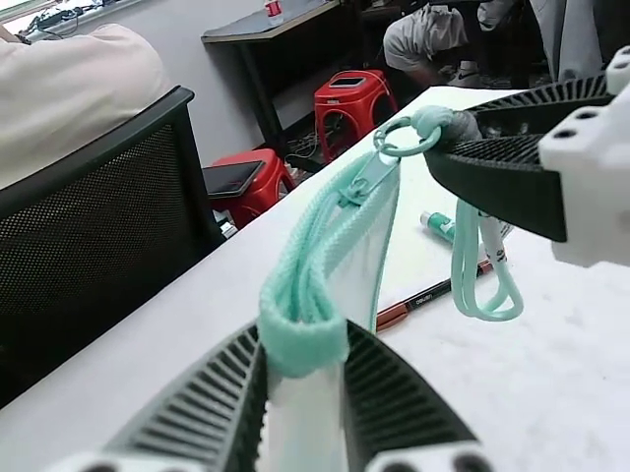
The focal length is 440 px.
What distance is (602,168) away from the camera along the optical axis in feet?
0.385

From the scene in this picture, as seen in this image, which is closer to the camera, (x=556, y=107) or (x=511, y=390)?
(x=556, y=107)

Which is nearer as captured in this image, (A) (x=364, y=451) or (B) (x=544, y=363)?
(A) (x=364, y=451)

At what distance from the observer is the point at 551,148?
128mm

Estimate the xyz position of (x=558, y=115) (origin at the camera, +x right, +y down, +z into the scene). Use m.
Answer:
(0.092, -0.048, 0.169)

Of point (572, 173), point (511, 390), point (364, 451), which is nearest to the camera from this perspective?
point (364, 451)

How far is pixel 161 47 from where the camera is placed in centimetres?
208.4

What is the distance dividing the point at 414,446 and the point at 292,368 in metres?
0.037

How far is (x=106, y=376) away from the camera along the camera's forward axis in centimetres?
46.0

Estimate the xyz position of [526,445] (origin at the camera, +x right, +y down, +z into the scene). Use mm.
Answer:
(127, 122, 267)

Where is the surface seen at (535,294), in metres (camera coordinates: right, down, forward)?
(0.170, 0.040, 0.345)

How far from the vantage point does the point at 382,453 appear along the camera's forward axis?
84 millimetres

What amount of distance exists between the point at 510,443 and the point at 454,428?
224mm

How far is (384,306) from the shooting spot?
0.400 metres

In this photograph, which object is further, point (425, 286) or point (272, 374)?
point (425, 286)

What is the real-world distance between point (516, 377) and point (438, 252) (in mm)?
150

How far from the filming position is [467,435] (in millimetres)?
85

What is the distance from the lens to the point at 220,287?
1.656ft

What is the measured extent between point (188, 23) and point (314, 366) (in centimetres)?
235.9

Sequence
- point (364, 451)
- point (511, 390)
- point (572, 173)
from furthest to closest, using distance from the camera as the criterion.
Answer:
point (511, 390), point (572, 173), point (364, 451)

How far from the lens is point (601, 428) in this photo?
0.840ft

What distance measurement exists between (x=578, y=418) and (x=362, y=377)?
9.05 inches
